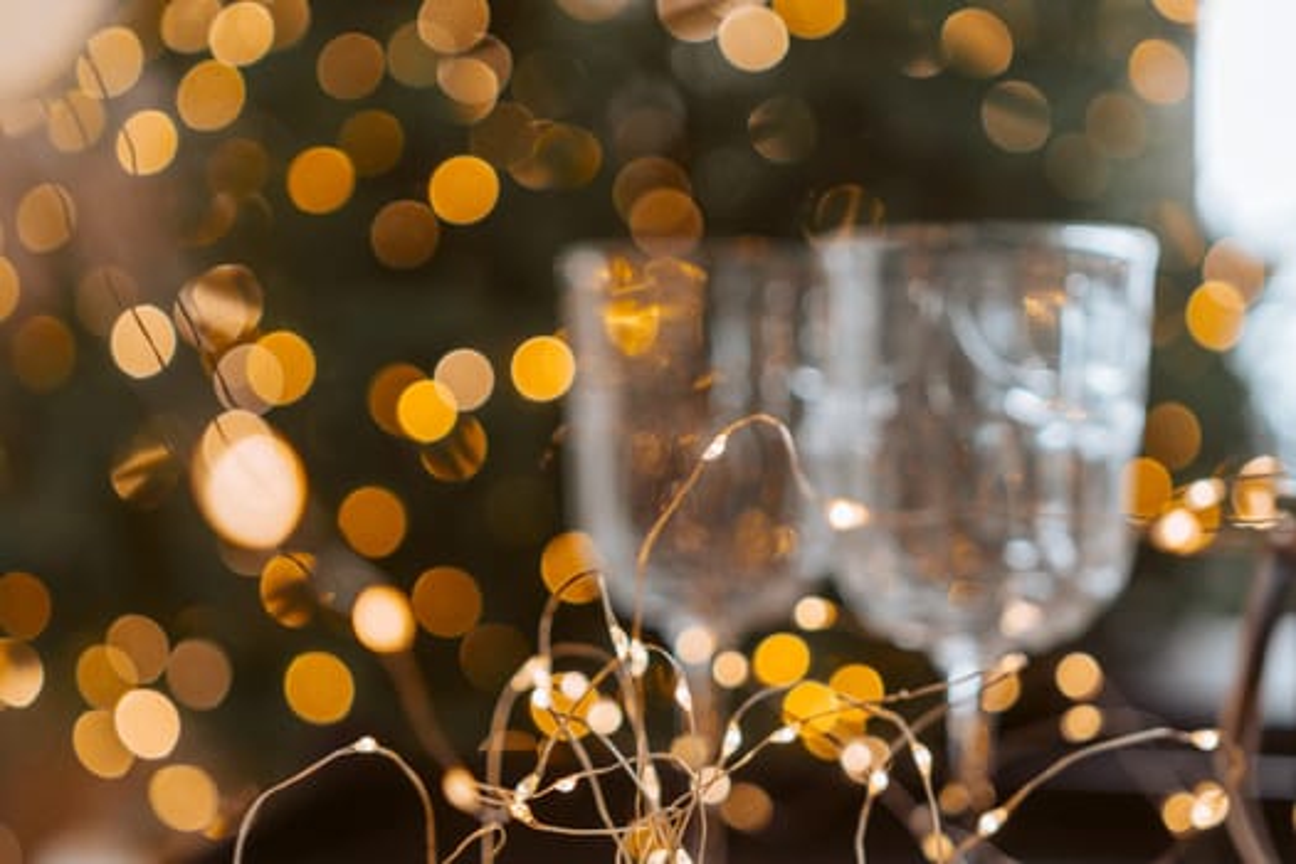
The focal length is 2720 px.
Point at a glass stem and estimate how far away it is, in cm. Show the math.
Location: (968, 722)
Edge pixels: (961, 640), (976, 810)
Apparent size = sqrt((976 - 961)**2 + (810 - 640)**2) = 171 px
Actual size ~ 4.3 cm
Depth = focal length * actual size / apparent size = 2720 * 4.3 / 171 = 68.4 cm
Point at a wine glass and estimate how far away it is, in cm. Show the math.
Location: (981, 440)
Edge pixels: (971, 801), (1001, 223)
Apparent size = sqrt((1001 - 971)**2 + (801 - 223)**2) = 579 px
Actual size ~ 14.7 cm
Depth = focal length * actual size / apparent size = 2720 * 14.7 / 579 = 69.1 cm
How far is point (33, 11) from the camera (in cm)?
81.4
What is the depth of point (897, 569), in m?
0.70
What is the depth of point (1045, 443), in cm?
68.3
